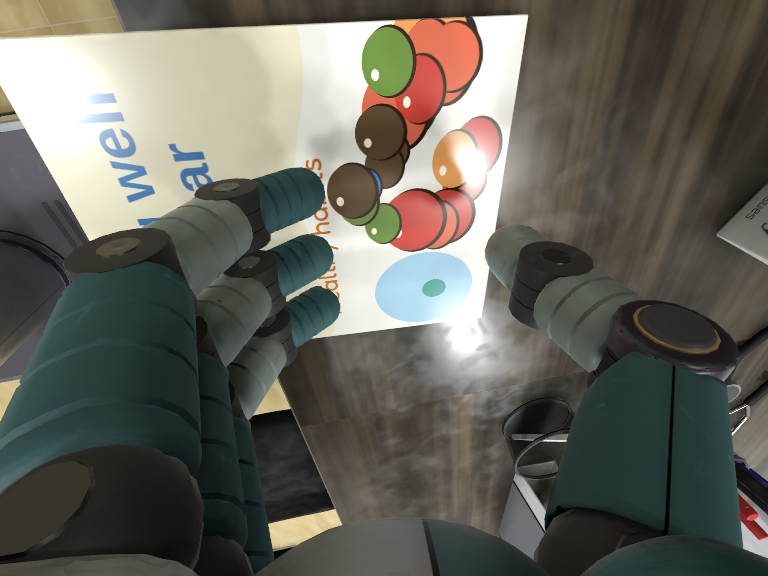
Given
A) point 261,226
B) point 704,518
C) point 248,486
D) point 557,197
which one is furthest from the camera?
point 557,197

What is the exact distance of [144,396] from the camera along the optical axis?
0.214ft

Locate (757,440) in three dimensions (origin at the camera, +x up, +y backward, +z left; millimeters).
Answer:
(-235, -550, -575)

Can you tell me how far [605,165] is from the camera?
0.253 meters

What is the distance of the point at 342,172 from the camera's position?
0.731ft

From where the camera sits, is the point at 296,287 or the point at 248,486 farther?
the point at 296,287

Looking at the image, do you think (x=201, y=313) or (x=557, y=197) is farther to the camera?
(x=557, y=197)

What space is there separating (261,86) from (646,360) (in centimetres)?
21.2

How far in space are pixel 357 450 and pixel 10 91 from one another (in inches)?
15.75

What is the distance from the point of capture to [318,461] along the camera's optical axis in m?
0.413

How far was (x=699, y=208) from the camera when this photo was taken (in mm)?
286

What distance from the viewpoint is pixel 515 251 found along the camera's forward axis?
0.175 meters

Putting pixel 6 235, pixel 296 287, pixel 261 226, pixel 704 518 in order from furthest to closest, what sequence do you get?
pixel 6 235
pixel 296 287
pixel 261 226
pixel 704 518

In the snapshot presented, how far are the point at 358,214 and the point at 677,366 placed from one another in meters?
0.185

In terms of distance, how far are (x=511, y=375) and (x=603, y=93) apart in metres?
0.260

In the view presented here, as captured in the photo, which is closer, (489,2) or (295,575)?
(295,575)

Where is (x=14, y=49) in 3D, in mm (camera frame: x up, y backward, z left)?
(113, -169, 175)

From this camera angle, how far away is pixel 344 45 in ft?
0.610

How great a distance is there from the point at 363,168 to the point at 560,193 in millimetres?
147

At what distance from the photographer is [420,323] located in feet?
0.998

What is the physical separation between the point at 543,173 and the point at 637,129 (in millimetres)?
66

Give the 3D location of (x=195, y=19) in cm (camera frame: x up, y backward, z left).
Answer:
(13.3, -17.7, 9.4)

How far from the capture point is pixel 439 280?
11.07 inches
